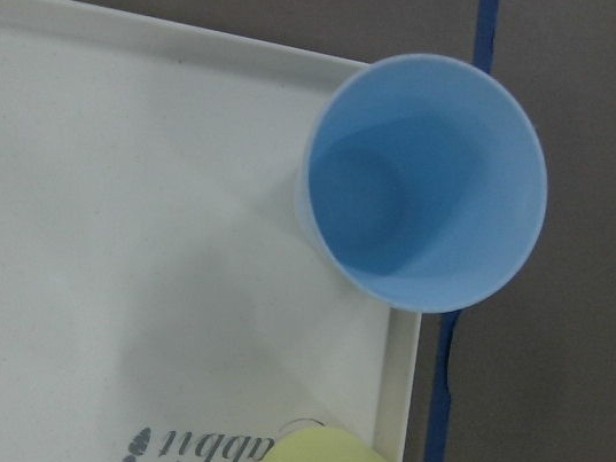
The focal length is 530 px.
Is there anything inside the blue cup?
No, the blue cup is empty.

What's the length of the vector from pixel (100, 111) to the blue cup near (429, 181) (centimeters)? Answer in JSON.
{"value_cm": 13.7}

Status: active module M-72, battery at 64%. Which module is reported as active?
The active module is M-72.

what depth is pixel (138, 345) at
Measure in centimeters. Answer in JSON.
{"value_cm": 22.0}

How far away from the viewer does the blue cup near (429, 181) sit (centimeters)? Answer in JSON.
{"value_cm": 21.9}

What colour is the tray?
White

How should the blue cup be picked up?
Grip it gently by its sides or rim so that it doesn't get squashed or tip over.

